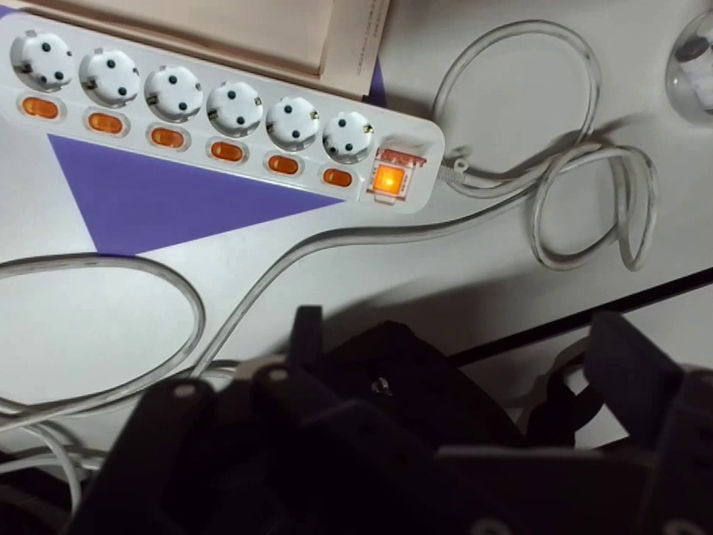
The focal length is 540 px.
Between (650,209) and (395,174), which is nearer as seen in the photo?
(395,174)

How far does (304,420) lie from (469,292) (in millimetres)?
427

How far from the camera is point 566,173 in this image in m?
0.48

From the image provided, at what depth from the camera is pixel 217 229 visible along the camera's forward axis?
45.5cm

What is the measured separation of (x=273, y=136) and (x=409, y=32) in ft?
0.44

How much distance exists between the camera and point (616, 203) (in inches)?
19.47

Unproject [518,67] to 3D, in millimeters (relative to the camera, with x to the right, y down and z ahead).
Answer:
(132, -163, 445)

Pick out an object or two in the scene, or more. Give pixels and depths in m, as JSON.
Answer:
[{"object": "lit switch", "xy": [388, 179], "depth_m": 0.420}]

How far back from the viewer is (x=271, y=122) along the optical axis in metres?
0.41

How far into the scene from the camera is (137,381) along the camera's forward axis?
1.596 ft

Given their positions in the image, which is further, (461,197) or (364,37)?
(461,197)

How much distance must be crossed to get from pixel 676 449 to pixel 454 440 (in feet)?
1.07

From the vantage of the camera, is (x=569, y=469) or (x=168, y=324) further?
(x=168, y=324)

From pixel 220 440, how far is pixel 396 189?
332 mm

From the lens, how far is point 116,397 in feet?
1.59

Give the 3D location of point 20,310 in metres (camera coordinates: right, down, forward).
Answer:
(-0.279, 0.035, 0.453)

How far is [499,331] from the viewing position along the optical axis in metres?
0.53

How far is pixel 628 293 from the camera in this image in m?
0.54
